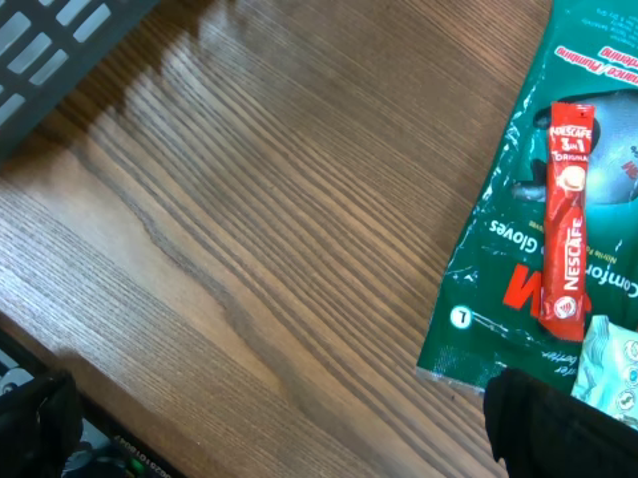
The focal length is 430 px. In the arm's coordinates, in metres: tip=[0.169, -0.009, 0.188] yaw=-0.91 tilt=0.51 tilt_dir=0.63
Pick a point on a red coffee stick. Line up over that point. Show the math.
Red coffee stick: at (570, 133)
Spot straight below the gripper: (283, 304)
Offset right in the image ≈ 0.187 m
Offset up in the image ≈ 0.115 m
Image right, in the arm's axes = (cos(yaw), sin(yaw)) = (cos(-0.91), sin(-0.91)) = (0.614, -0.790)
Image up, in the arm's axes = (-sin(yaw), cos(yaw)) = (0.790, 0.614)
Move = offset right * image right + offset up * image up = 0.187 * (0.614, -0.790) + 0.115 * (0.790, 0.614) = (0.206, -0.077) m
New position = tip + move = (0.169, -0.009) + (0.206, -0.077) = (0.375, -0.086) m
Distance to move = sqrt(0.206^2 + (-0.077)^2) = 0.220 m
Already lined up (within 0.02 m)? 0.220 >= 0.02, so no
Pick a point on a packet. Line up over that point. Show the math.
Packet: at (624, 60)
Spot straight below the gripper: (283, 304)
Offset right in the image ≈ 0.227 m
Offset up in the image ≈ 0.166 m
Image right, in the arm's axes = (cos(yaw), sin(yaw)) = (cos(-0.91), sin(-0.91)) = (0.614, -0.790)
Image up, in the arm's axes = (-sin(yaw), cos(yaw)) = (0.790, 0.614)
Move = offset right * image right + offset up * image up = 0.227 * (0.614, -0.790) + 0.166 * (0.790, 0.614) = (0.271, -0.077) m
New position = tip + move = (0.169, -0.009) + (0.271, -0.077) = (0.440, -0.086) m
Distance to move = sqrt(0.271^2 + (-0.077)^2) = 0.282 m
Already lined up (within 0.02 m)? 0.282 >= 0.02, so no
